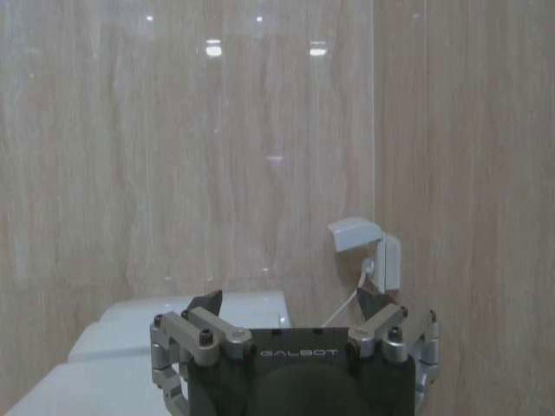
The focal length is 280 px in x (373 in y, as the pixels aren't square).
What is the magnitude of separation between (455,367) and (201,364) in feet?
1.68

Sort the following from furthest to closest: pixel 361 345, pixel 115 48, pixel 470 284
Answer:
pixel 115 48 > pixel 470 284 > pixel 361 345

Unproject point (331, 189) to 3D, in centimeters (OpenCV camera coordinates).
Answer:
(15.2, -4.9, 80.7)

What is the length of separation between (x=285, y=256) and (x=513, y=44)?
591mm

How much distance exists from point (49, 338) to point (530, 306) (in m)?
1.05

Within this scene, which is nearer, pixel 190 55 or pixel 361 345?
pixel 361 345

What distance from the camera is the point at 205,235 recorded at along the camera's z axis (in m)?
0.79

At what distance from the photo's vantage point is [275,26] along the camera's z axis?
0.77 m

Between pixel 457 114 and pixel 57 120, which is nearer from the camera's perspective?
pixel 457 114

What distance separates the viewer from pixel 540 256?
0.33 m

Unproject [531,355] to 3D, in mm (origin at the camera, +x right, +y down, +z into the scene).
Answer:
(312, 133, 344)

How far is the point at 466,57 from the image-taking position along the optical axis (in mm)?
446

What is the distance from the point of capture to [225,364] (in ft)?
0.41

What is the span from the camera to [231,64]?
76.7cm

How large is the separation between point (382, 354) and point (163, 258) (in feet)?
2.46

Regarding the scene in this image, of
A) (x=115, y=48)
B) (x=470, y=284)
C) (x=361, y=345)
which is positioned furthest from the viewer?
(x=115, y=48)

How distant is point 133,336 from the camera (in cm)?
51.2

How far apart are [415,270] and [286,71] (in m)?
0.50

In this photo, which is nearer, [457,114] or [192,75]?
[457,114]

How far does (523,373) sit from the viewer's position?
355mm

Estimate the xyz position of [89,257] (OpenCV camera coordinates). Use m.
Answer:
(-0.519, 0.095, 0.771)

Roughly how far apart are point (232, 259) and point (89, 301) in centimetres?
40.2

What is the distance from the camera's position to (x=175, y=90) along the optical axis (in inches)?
30.01
